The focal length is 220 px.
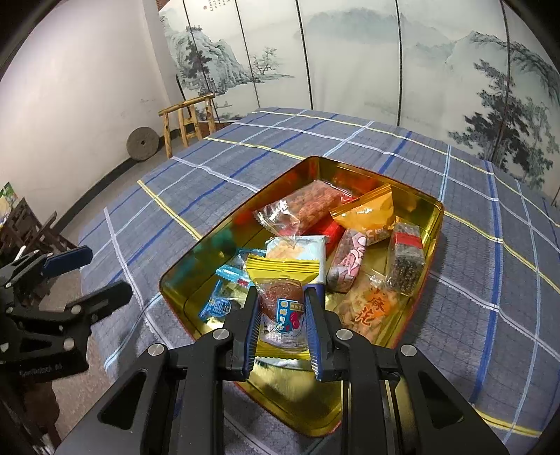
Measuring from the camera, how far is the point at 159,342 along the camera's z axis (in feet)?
0.559

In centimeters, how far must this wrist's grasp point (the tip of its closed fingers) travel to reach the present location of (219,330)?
5.8

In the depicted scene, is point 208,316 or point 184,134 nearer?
point 208,316

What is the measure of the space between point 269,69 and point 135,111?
220.8 cm

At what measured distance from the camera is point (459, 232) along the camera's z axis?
204 millimetres

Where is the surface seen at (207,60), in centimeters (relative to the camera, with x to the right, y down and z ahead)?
(-58.4, -139.8, 120.4)

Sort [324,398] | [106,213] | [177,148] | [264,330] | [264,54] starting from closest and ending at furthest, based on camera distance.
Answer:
1. [264,330]
2. [324,398]
3. [106,213]
4. [264,54]
5. [177,148]

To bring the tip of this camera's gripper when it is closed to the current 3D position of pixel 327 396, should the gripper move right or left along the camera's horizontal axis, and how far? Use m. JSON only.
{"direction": "right", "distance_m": 0.034}

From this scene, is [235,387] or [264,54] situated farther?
[264,54]

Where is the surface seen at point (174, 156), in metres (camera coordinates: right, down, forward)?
(-0.274, -0.207, 0.479)

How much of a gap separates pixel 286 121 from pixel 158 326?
53.4 cm

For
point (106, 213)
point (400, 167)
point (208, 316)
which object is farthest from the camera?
point (106, 213)

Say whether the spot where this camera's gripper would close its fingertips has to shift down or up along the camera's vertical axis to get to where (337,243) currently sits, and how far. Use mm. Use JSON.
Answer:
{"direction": "up", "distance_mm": 30}

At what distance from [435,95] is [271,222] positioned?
0.964 m

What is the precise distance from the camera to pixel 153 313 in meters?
0.193

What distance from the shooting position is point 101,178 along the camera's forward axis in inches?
81.21

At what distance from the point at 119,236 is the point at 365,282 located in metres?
0.376

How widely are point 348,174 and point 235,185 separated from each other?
0.571 ft

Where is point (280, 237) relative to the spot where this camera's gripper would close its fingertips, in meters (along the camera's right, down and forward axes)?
(-0.001, -0.036, 0.075)

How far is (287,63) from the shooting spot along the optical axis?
0.937 metres

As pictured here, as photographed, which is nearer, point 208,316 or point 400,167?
point 208,316

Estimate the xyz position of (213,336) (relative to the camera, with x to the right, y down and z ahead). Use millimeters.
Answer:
(-26, 38, 73)

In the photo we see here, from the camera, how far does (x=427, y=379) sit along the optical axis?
0.046m

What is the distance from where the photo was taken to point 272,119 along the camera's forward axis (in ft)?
1.775

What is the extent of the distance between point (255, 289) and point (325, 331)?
45 mm

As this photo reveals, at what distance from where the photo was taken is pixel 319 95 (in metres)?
0.977

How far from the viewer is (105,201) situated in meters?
1.876
